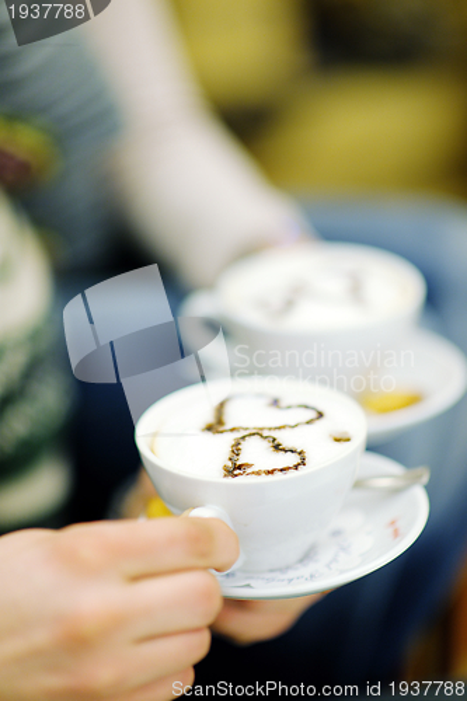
Query: Depth comparison between the white saucer at 347,543 and the cappuccino cup at 314,309: which is farther?
Result: the cappuccino cup
Query: Depth comparison between the metal spoon at 394,480 and the second cup with foam at 257,459: which is farther?
Result: the metal spoon
Query: Depth comparison between the point at 220,546 and the point at 41,316: which is farther?
Result: the point at 41,316
Query: Depth comparison between the point at 46,596 and the point at 17,383: which is farther?
Result: the point at 17,383
Query: Please determine how far apart the cappuccino cup at 314,309 and the point at 41,316 are.
Result: 16.9 cm
